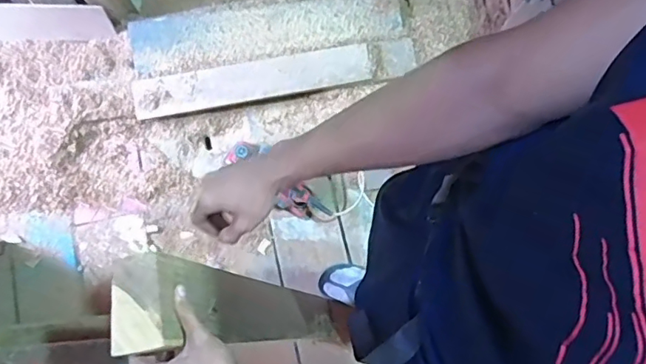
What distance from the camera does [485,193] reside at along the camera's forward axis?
1.219ft

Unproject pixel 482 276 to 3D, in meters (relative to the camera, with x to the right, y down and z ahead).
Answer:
(0.099, 0.059, 0.326)

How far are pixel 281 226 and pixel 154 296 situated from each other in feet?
2.810

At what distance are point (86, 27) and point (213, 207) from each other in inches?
41.74

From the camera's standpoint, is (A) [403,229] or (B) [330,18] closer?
(A) [403,229]

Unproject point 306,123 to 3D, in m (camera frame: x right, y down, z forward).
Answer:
(-0.047, -0.165, 1.474)

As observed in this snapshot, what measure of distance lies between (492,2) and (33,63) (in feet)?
4.288

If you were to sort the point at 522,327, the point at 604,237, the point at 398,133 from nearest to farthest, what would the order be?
the point at 604,237 → the point at 522,327 → the point at 398,133

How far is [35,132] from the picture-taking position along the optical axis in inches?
53.25

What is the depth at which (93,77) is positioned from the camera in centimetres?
138.9

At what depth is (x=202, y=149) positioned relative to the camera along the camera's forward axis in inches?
56.11

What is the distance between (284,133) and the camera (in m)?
1.447

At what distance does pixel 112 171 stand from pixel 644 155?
4.424 ft

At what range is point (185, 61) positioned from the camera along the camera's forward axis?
4.583 feet

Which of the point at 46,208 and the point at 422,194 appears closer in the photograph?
the point at 422,194

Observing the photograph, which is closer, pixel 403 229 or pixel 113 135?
pixel 403 229

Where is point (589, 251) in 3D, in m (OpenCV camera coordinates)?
(0.124, 0.032, 0.243)

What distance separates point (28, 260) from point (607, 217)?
1380 millimetres

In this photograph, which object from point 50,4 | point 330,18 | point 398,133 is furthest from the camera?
point 330,18

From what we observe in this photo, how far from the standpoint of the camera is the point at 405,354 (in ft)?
1.466

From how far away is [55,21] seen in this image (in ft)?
4.550

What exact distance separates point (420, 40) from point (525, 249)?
1.259 m

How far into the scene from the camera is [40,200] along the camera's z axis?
1329 mm
